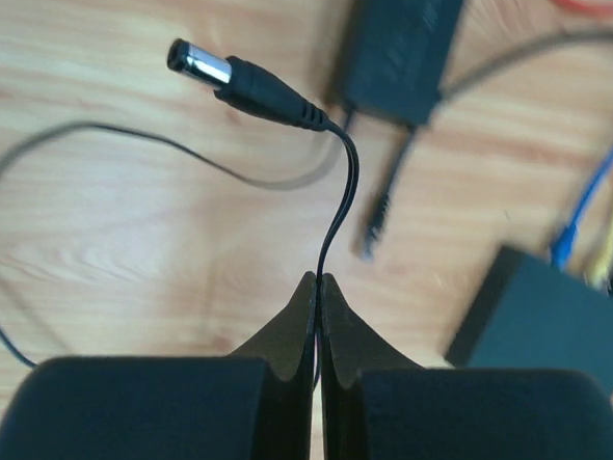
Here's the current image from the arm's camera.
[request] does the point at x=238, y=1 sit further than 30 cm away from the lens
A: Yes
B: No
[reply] B
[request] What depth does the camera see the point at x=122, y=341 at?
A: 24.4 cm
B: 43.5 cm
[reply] A
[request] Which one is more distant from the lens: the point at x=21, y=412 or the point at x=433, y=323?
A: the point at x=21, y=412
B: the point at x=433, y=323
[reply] B
